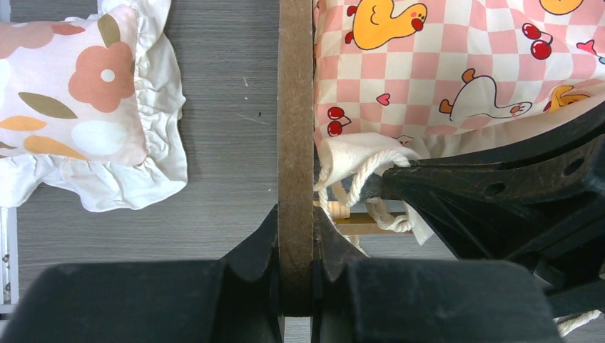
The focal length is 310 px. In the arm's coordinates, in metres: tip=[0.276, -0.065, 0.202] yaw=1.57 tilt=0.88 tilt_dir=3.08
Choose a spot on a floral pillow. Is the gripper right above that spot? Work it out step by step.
Floral pillow: at (68, 99)
Spot straight below the gripper: (288, 190)
Error right in the picture: about -0.183 m
Error up in the picture: about 0.080 m
Picture right, in the arm's axes = (cos(yaw), sin(yaw)) = (cos(1.57), sin(1.57)) = (0.001, 1.000)
Picture up, in the arm's axes = (-sin(yaw), cos(yaw)) = (-1.000, 0.001)
Move = error right * picture right + error up * picture up = -0.183 * (0.001, 1.000) + 0.080 * (-1.000, 0.001) = (-0.080, -0.183) m
New position = tip + move = (0.276, -0.065) + (-0.080, -0.183) = (0.196, -0.248) m
Distance to move = sqrt((-0.080)^2 + (-0.183)^2) = 0.200 m
Lined up (within 0.02 m)? 0.200 >= 0.02, so no
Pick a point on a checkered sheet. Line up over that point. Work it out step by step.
Checkered sheet: at (441, 67)
Spot straight below the gripper: (288, 190)
Error right in the picture: about 0.092 m
Error up in the picture: about 0.084 m
Picture right, in the arm's axes = (cos(yaw), sin(yaw)) = (cos(1.57), sin(1.57)) = (0.001, 1.000)
Picture up, in the arm's axes = (-sin(yaw), cos(yaw)) = (-1.000, 0.001)
Move = error right * picture right + error up * picture up = 0.092 * (0.001, 1.000) + 0.084 * (-1.000, 0.001) = (-0.084, 0.092) m
New position = tip + move = (0.276, -0.065) + (-0.084, 0.092) = (0.192, 0.027) m
Distance to move = sqrt((-0.084)^2 + 0.092^2) = 0.125 m
Lined up before moving (within 0.02 m)? 0.125 >= 0.02, so no
